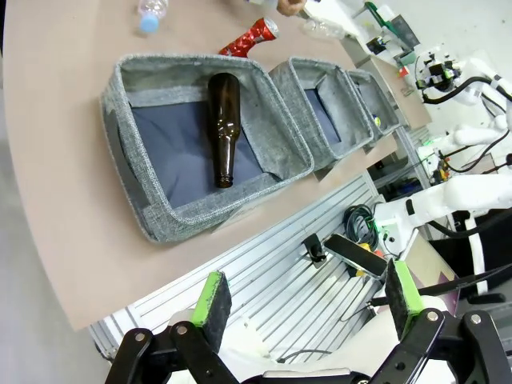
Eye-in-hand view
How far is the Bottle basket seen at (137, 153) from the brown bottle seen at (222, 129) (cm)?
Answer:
Around 15.8 cm.
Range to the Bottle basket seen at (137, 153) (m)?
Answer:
Depth: 0.287 m.
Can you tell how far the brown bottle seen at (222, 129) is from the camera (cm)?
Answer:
I'd say 41.4 cm.
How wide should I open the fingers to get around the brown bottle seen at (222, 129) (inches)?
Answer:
Around 1.9 in across.
